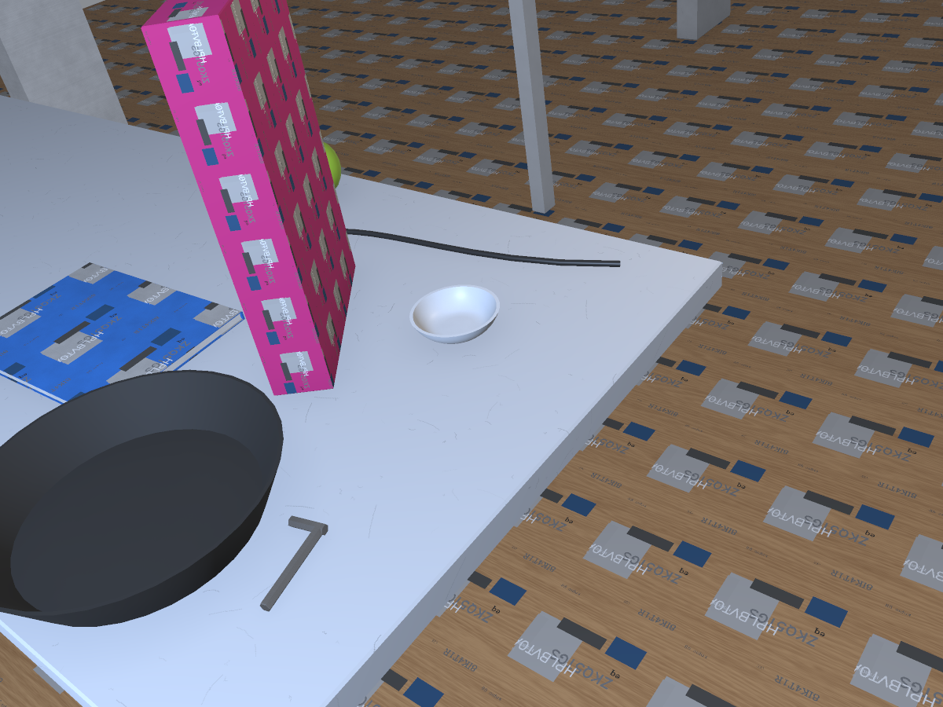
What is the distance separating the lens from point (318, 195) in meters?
0.79

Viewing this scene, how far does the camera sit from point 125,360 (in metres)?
0.82

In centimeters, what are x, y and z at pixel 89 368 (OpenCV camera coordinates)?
(-35.1, 1.3, 81.7)

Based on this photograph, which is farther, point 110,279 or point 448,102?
point 448,102

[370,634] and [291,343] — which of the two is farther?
[291,343]

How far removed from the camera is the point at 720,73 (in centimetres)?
295.2

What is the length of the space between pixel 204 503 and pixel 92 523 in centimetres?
8.5

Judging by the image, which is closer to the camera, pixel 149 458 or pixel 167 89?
pixel 167 89

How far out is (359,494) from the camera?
650 mm

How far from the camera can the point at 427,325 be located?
79.7cm

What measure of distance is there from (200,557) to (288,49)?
1.381 ft

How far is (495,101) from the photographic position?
9.969 ft

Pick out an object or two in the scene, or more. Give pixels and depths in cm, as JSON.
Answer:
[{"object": "pan", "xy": [133, 496], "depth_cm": 67.8}]

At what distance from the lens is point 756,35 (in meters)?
3.18

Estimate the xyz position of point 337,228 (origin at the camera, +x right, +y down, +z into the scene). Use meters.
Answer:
(-0.128, -0.119, 0.848)

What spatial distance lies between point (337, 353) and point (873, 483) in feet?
3.50

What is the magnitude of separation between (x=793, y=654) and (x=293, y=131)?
1.00 meters

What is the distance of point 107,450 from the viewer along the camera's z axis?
0.73 metres
